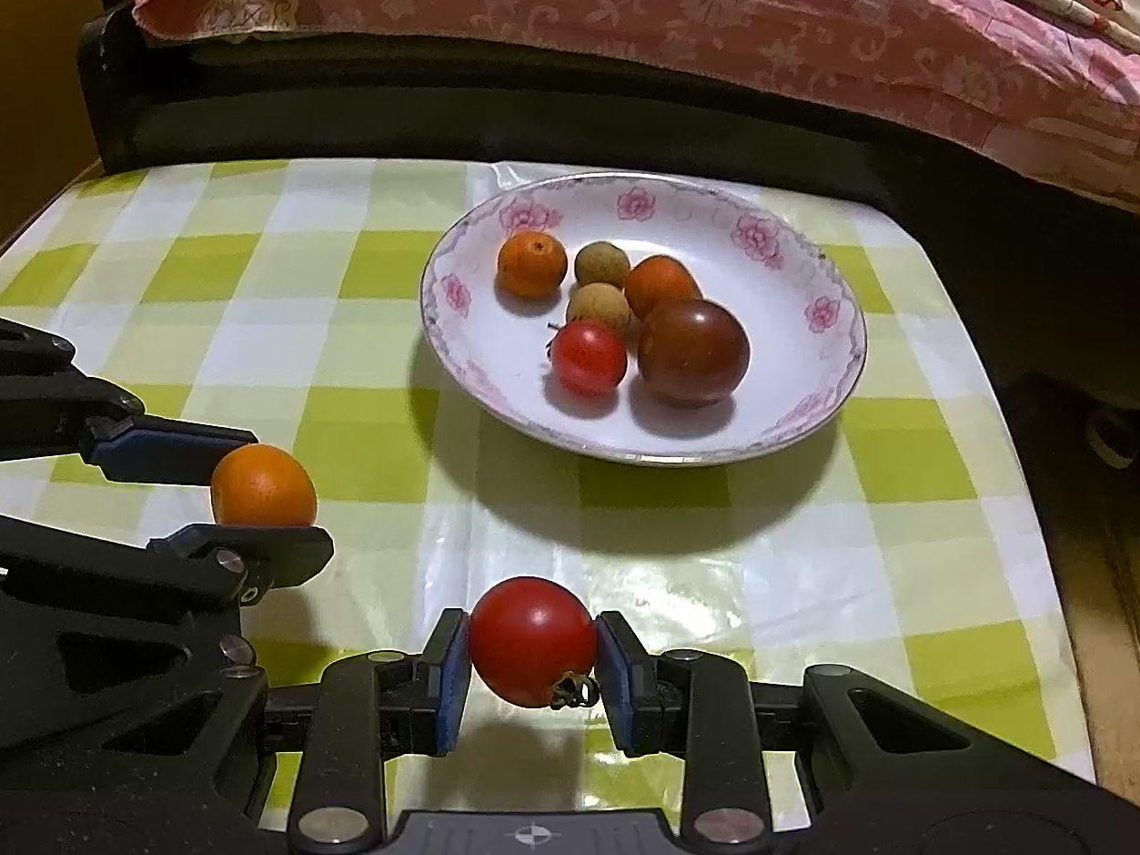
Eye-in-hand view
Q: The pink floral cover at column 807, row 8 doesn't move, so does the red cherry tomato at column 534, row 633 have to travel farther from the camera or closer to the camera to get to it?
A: farther
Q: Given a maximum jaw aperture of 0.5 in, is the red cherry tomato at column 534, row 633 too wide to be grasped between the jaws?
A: Yes.
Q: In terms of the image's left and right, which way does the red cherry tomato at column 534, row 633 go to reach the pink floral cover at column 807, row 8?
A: right
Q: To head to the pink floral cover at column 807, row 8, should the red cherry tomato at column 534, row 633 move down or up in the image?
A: up
